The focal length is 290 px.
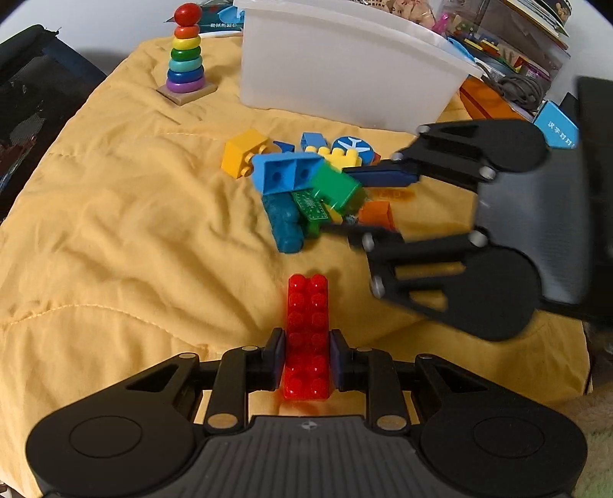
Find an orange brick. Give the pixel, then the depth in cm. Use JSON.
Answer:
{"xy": [377, 215], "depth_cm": 19.5}

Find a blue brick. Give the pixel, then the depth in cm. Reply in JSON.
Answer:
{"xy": [286, 174], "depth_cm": 18.4}

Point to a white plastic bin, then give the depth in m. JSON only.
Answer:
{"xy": [345, 73], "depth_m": 0.240}

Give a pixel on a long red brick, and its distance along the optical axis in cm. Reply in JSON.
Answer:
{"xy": [307, 330], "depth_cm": 14.0}

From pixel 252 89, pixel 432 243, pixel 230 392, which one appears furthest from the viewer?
pixel 252 89

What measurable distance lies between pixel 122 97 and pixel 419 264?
14.67 inches

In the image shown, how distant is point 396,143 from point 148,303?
0.290 meters

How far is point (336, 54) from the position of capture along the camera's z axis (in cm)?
21.9

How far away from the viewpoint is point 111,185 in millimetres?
183

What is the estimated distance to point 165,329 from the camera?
0.466 ft

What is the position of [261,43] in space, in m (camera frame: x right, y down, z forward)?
(-0.045, -0.225, 0.212)

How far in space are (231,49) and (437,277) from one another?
1.516 feet

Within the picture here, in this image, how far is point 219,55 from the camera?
32.9 centimetres

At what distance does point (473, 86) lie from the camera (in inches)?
15.60

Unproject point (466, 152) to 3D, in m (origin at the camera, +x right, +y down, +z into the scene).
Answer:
(0.092, -0.069, 0.135)

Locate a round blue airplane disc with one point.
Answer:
[353, 146]

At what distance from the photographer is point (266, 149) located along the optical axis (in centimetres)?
21.2

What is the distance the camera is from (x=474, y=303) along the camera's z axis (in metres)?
0.102

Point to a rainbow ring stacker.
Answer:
[186, 61]

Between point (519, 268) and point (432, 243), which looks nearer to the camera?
point (519, 268)

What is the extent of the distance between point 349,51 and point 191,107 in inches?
7.03

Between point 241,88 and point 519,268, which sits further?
point 241,88

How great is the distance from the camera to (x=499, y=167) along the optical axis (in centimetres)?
11.6
